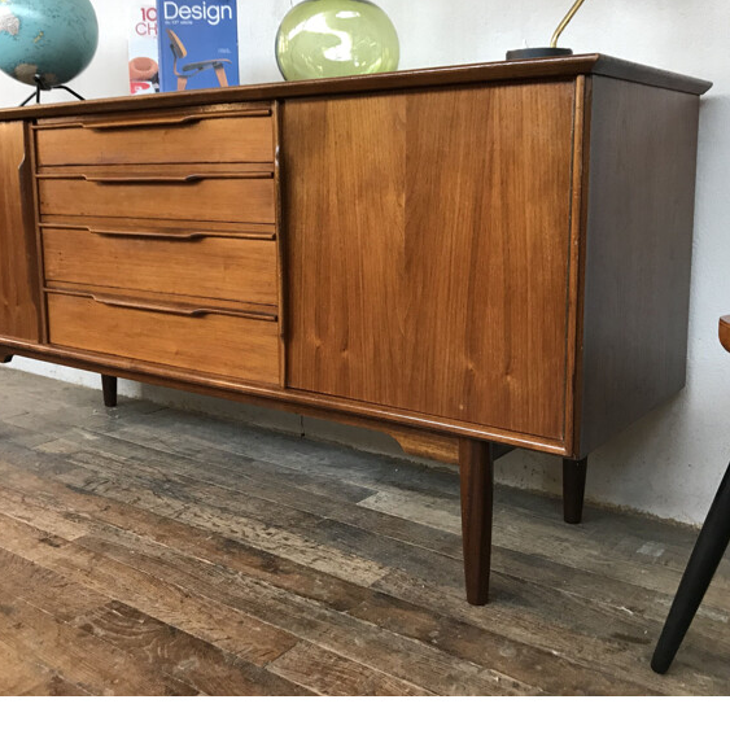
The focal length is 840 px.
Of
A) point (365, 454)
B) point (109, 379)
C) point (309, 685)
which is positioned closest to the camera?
point (309, 685)

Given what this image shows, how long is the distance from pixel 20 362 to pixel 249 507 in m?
1.55

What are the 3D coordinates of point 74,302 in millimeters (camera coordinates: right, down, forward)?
(-611, -131, 1751)

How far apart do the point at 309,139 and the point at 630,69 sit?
489mm

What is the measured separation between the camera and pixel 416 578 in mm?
1387

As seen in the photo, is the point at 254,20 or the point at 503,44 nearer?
the point at 503,44

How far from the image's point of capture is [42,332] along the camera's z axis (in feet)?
6.01

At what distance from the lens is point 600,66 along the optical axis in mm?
1030

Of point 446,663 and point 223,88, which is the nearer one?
point 446,663

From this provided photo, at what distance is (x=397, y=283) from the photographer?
126cm

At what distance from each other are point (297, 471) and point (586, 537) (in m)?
0.64

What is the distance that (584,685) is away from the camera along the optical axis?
1103 mm

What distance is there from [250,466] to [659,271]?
1.00 meters

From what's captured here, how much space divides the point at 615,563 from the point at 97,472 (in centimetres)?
110

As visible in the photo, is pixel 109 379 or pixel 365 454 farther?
pixel 109 379

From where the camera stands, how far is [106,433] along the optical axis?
215 cm

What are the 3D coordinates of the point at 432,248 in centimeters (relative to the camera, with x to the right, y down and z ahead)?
(10, -17, 121)

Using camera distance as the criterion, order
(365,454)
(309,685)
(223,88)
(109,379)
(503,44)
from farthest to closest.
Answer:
1. (109,379)
2. (365,454)
3. (503,44)
4. (223,88)
5. (309,685)

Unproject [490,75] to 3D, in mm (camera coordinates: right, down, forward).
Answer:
(167, -384, 1092)

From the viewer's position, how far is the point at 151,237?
1569 mm

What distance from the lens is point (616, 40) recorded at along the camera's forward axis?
154cm

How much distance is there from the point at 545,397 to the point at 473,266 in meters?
0.21

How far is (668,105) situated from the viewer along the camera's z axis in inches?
50.9
